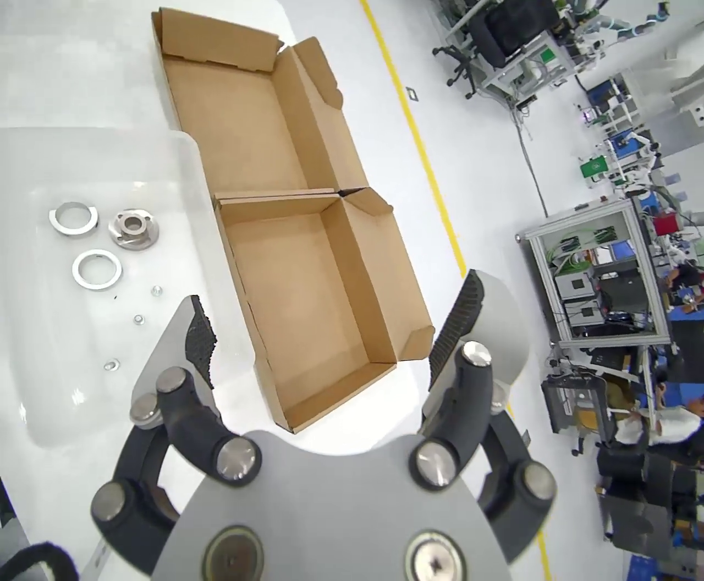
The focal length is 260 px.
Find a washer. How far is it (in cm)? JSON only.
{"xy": [86, 255], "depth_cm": 30.5}
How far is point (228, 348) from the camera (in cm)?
38.0
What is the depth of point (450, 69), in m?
2.781
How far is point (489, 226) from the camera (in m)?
2.474
